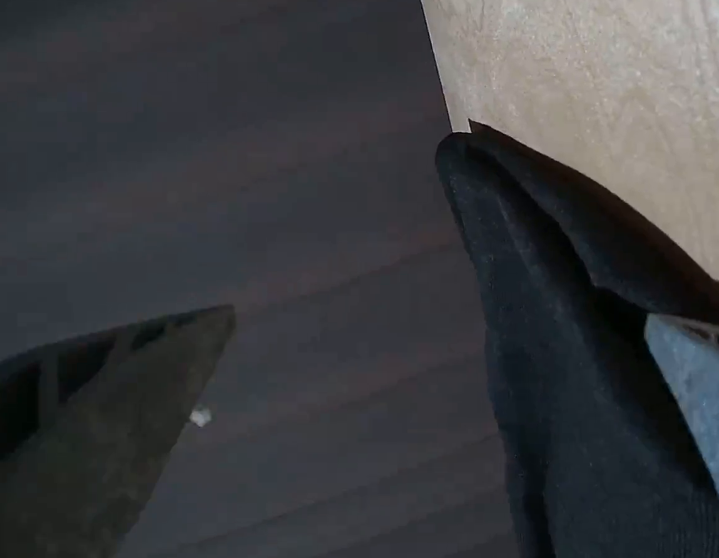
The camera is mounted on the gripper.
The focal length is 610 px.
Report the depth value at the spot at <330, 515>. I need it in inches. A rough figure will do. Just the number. 52
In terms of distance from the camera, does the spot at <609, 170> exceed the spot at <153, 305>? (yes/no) No
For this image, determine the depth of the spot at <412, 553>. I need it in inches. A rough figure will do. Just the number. 57
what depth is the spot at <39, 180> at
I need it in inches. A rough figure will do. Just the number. 34
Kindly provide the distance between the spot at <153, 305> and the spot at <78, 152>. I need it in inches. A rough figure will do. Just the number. 11
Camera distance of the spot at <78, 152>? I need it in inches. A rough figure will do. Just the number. 33
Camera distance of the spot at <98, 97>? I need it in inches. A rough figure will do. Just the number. 32
